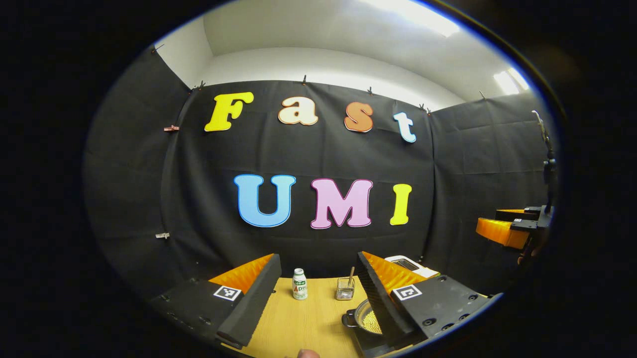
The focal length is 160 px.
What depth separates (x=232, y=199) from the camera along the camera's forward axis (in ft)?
2.54

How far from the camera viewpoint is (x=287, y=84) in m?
0.89

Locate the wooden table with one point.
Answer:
[298,323]

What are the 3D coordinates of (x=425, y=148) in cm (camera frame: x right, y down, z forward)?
(80.8, -28.1, 98.1)

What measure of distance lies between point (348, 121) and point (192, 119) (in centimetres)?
107.2

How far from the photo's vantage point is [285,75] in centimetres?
95.2

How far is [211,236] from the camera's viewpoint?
707mm

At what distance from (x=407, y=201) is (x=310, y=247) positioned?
69.1 centimetres

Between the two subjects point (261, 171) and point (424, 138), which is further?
point (424, 138)

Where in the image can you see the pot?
(367, 320)

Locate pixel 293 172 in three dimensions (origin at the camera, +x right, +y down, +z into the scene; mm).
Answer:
(-131, -58, 843)

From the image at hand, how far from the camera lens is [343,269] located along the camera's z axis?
833 mm

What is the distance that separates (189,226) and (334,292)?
897 mm

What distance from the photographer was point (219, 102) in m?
0.81

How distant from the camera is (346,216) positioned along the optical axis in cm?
86.4

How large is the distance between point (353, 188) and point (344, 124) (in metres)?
0.45

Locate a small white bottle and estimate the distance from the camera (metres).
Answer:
(299, 284), 0.511 metres

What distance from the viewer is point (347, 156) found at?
89.1 centimetres

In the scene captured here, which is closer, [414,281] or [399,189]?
[414,281]
